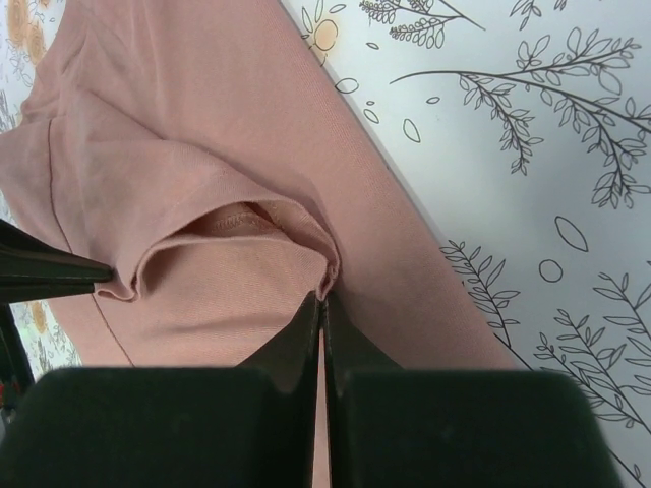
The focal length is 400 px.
The depth of the pink cloth at pixel x=186, y=153 is 177 mm.
Compared with the fingertips, the pink cloth at pixel x=186, y=153 sits off to the side by 61 mm left.
